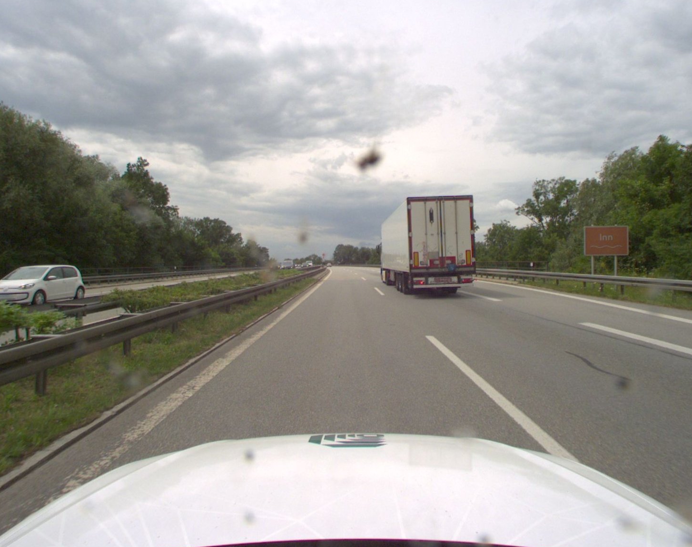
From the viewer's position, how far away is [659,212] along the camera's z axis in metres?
21.2

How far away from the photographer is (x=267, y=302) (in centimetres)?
1693

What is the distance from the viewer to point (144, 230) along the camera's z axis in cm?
5314

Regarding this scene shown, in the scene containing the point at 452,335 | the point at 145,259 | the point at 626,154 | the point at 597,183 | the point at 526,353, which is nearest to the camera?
the point at 526,353

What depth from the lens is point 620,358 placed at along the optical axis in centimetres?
724

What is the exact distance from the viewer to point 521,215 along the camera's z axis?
3111 inches

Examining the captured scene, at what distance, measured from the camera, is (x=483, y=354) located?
775 centimetres

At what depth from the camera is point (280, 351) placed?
8441 mm

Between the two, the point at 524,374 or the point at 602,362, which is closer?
the point at 524,374

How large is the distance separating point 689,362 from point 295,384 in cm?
575

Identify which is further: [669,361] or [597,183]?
[597,183]

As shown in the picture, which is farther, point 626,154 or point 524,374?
point 626,154

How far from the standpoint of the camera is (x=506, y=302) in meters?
16.4

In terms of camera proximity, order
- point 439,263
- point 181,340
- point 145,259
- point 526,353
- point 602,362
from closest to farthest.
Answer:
1. point 602,362
2. point 526,353
3. point 181,340
4. point 439,263
5. point 145,259

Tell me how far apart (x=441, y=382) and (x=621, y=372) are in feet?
8.97

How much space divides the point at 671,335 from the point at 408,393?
653 centimetres

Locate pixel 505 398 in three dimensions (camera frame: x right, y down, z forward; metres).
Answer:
(1.80, 1.40, 5.32)

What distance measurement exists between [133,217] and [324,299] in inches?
1648

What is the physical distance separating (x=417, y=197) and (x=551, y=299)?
6197mm

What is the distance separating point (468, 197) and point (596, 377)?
1172 cm

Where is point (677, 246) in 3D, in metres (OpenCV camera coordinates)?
(12.59, -1.04, 17.70)

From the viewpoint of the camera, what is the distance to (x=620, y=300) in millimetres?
15940

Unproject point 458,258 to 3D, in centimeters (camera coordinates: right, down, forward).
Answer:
(416, -55, 1712)
